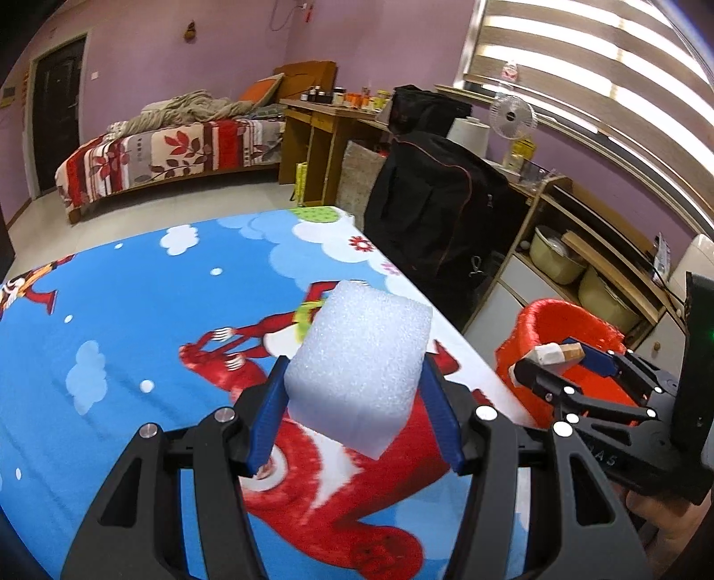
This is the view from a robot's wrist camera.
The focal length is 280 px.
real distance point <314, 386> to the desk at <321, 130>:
163.9 cm.
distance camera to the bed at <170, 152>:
142.7 cm.
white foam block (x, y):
<362, 370>
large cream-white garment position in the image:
Not in frame.
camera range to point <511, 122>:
65.2 cm.
